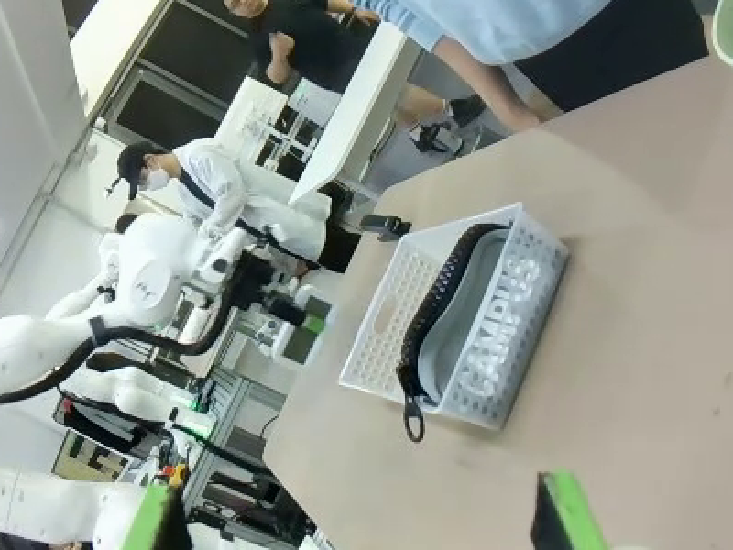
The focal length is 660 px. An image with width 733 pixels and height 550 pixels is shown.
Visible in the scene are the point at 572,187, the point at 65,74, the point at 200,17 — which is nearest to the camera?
the point at 572,187

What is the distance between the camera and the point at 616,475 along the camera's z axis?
434mm

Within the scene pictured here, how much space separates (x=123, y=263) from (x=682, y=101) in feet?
2.65

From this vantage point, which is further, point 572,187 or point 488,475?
point 572,187

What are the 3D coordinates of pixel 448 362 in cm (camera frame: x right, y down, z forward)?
(7.5, 7.9, 59.7)

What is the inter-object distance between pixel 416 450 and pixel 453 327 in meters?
0.18

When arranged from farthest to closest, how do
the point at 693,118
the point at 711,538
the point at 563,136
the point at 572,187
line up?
the point at 563,136, the point at 572,187, the point at 693,118, the point at 711,538

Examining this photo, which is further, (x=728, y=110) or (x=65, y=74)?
(x=65, y=74)

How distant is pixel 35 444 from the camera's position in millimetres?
4221

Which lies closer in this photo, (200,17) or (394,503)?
(394,503)

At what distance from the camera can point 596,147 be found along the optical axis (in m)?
0.67

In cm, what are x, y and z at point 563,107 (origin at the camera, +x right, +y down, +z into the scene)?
(27.0, -22.8, 85.3)

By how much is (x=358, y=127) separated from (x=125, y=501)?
1.41 meters

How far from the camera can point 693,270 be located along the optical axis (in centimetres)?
46.0

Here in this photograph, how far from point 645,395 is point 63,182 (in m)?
5.68

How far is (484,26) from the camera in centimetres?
73.8

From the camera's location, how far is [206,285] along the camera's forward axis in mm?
998

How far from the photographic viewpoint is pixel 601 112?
69.1 centimetres

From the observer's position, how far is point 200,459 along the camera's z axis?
7.627 ft

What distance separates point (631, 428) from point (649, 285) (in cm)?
12.2

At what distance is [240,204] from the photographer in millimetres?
2619

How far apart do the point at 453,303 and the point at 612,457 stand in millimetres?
218

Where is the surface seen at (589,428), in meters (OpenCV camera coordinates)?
(0.176, 0.119, 0.487)
